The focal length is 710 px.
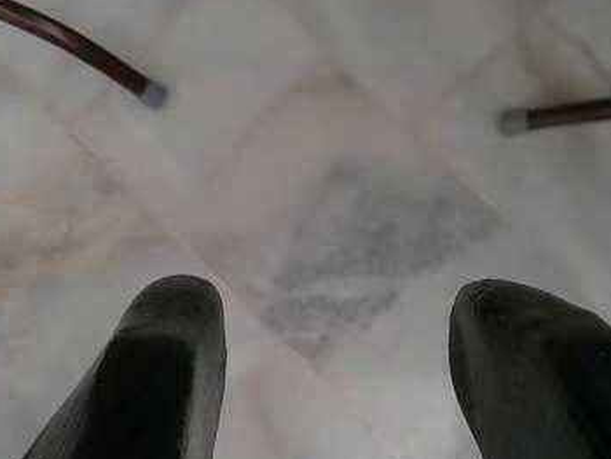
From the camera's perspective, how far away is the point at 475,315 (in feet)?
0.31

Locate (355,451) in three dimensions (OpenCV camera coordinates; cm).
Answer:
(4.6, 21.3, 68.0)

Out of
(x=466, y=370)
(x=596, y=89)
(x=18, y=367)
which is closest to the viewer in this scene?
(x=466, y=370)

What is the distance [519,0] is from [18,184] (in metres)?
0.59

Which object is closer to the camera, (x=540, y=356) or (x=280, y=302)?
(x=540, y=356)

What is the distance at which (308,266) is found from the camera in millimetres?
708

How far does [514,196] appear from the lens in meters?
0.75

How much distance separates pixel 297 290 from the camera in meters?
0.70

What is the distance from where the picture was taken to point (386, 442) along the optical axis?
685 mm

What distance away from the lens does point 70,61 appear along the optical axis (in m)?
0.71

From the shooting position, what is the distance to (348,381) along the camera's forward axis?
2.270ft

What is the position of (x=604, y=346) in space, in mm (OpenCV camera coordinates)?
(31, 12, 77)

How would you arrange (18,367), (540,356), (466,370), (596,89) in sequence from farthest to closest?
1. (596,89)
2. (18,367)
3. (466,370)
4. (540,356)

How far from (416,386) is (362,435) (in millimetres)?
71

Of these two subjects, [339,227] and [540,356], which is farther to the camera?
[339,227]

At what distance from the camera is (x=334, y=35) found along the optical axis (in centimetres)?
76.4

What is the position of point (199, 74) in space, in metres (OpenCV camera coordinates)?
(-0.110, -0.160, 0.728)

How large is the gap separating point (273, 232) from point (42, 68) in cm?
29.1

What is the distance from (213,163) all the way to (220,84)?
83mm

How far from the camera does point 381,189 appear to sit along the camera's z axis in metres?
0.73

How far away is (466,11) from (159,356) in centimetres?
81.8

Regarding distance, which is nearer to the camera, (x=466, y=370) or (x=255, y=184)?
(x=466, y=370)

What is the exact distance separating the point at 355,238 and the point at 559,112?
0.814ft
